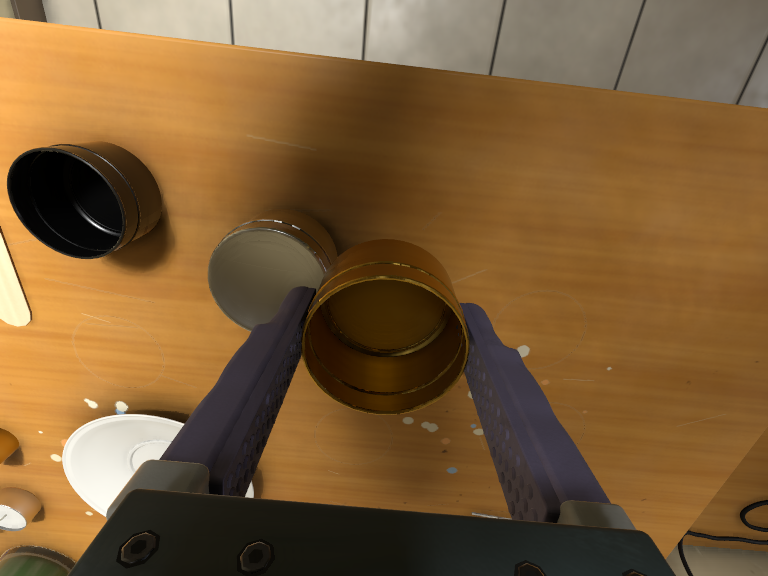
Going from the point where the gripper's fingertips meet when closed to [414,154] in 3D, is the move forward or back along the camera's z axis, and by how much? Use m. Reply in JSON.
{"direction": "forward", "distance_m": 0.038}

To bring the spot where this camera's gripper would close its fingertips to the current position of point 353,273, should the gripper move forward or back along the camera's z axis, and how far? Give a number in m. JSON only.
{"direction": "back", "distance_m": 0.036}

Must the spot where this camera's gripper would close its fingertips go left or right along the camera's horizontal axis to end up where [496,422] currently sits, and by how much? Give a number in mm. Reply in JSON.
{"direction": "right", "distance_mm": 31}

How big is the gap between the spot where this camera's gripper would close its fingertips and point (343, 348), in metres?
0.030

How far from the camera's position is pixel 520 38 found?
36.71 inches

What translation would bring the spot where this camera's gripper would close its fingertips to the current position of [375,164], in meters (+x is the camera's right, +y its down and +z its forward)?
(-0.006, -0.079, 0.040)

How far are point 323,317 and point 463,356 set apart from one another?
0.225 ft

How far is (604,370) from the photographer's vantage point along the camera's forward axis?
26.9 cm

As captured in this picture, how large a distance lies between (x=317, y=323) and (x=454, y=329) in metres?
0.060

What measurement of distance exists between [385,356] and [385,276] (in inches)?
2.85

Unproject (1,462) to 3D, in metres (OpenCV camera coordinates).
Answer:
(-0.307, 0.140, 0.301)

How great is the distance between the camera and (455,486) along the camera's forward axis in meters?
0.328

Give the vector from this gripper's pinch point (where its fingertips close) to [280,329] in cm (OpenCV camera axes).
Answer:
(-3.5, 0.3, -4.3)

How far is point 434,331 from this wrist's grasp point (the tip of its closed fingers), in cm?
2.9

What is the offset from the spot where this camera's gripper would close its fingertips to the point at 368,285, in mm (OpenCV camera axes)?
(-8, -12, 3)

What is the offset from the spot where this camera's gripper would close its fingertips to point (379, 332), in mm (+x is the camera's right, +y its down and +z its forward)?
(-3, 11, 14)

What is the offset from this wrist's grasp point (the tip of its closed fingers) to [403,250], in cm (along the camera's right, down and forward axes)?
(0.7, -2.6, -1.9)

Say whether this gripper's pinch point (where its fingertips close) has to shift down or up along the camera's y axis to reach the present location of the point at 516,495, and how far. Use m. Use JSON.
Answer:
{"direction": "down", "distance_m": 0.037}

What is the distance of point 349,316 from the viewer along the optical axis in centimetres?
17.8

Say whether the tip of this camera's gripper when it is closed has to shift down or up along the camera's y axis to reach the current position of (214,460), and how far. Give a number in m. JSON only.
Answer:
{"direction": "down", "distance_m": 0.024}
